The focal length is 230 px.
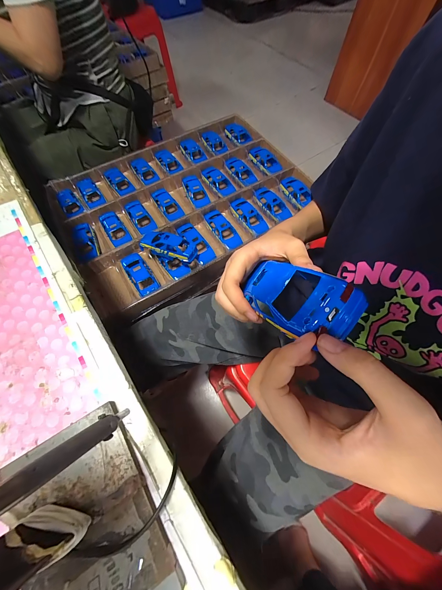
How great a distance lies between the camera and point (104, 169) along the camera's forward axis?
2.124ft

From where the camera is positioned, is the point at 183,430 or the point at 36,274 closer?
the point at 36,274

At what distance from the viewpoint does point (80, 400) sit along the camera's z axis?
0.741 ft

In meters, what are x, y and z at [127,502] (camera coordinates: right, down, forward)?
(-0.077, 0.169, 0.185)

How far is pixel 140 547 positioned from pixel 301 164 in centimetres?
176.8

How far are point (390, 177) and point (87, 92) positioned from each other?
32.33 inches

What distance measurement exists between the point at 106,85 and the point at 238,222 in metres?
0.556

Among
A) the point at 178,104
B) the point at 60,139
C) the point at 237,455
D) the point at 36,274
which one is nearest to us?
the point at 36,274

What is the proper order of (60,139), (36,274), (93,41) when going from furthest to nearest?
(60,139), (93,41), (36,274)

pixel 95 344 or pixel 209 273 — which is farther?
pixel 209 273

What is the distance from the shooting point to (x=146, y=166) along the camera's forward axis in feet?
2.215

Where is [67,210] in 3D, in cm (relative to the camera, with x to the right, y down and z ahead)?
(-42.1, -23.1, 62.0)

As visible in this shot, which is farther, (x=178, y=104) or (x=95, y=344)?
(x=178, y=104)

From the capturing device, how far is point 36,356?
0.795 ft

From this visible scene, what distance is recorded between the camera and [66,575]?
16.7 centimetres

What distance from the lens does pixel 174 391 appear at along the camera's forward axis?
0.897 metres

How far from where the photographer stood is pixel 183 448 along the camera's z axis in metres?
0.824

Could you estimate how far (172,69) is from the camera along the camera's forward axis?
1598mm

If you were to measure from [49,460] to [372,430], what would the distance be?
15.9 cm

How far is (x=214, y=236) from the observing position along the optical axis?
22.92 inches

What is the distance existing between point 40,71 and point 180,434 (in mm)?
1113

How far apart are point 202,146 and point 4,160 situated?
0.535 meters

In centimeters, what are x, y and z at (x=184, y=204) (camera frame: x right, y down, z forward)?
(-10.4, -25.6, 63.9)
